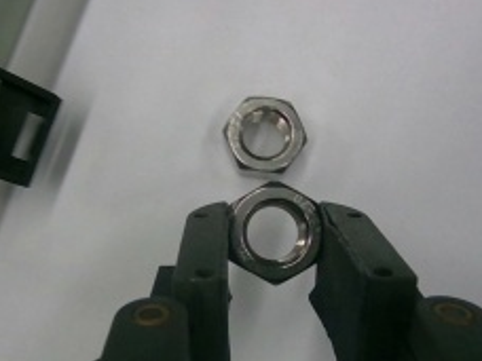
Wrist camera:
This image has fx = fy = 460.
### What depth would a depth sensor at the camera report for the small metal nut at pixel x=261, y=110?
Around 5.0 in.

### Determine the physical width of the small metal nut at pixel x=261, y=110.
Around 0.9 in across.

